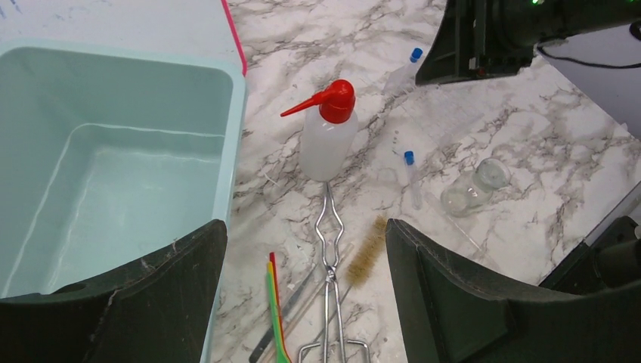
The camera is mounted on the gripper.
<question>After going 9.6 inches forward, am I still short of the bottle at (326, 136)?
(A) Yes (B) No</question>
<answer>(B) No</answer>
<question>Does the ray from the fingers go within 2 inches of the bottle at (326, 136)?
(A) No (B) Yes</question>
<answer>(A) No</answer>
